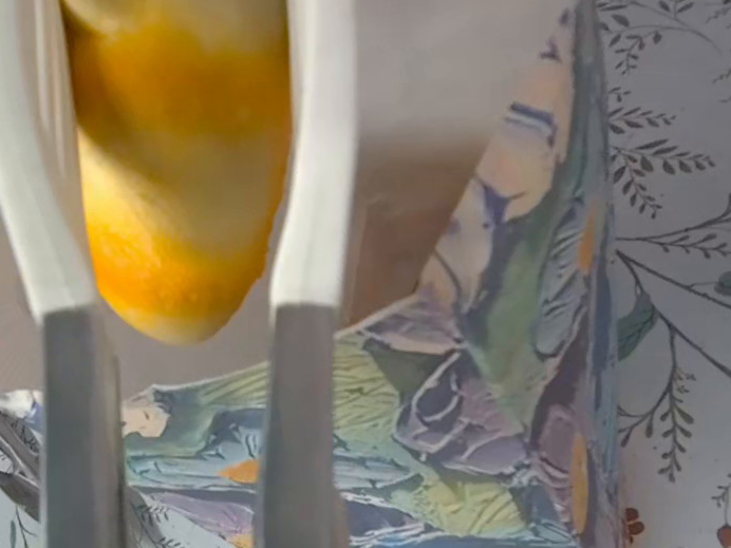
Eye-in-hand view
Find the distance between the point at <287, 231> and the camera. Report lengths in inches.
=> about 3.1 in
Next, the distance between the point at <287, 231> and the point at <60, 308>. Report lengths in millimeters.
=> about 26 mm
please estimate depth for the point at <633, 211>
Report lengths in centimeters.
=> about 42.6 cm
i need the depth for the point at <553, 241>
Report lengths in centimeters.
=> about 15.4 cm
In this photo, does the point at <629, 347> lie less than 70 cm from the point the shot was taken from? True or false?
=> true
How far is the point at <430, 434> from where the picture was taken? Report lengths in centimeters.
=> about 15.8 cm
